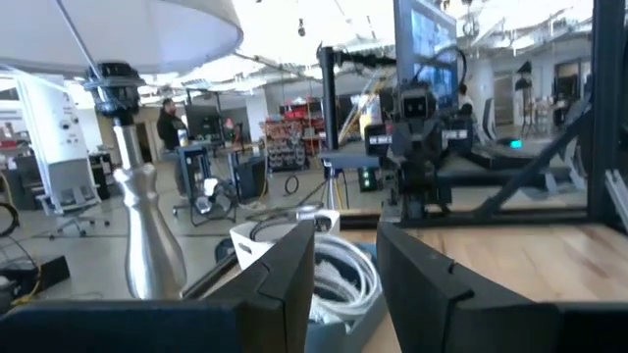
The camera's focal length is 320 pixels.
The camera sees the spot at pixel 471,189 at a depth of 69.6 cm.
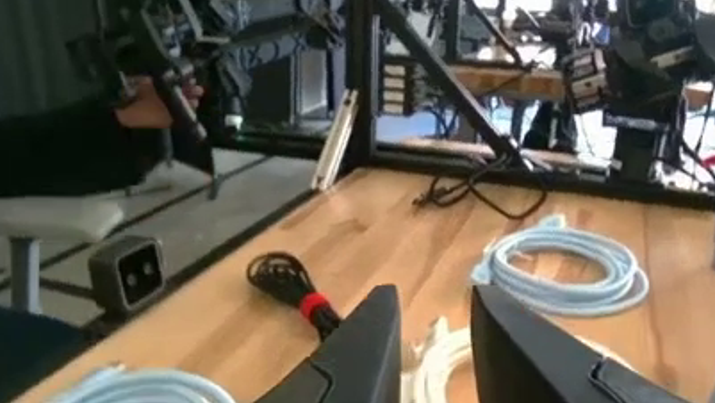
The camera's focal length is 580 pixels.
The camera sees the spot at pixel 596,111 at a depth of 55.7 cm.
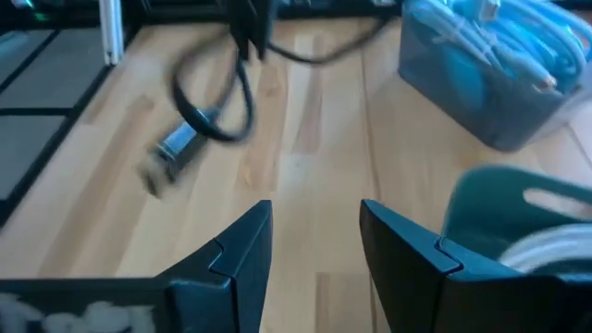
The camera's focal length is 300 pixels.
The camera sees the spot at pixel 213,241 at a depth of 7.4 cm.
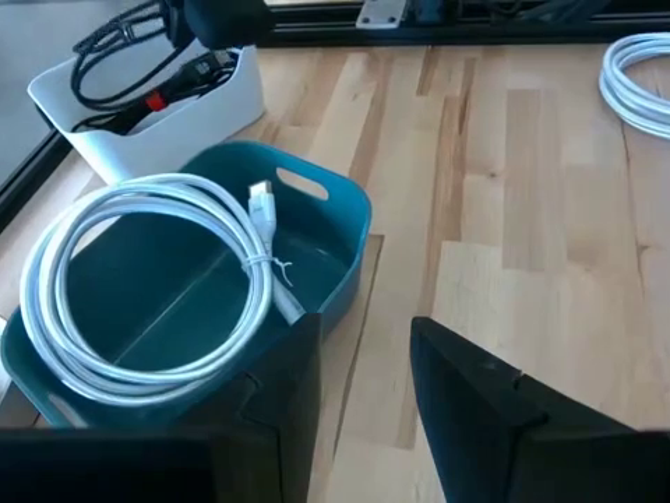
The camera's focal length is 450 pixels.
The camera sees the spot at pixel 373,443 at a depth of 26.5 cm.
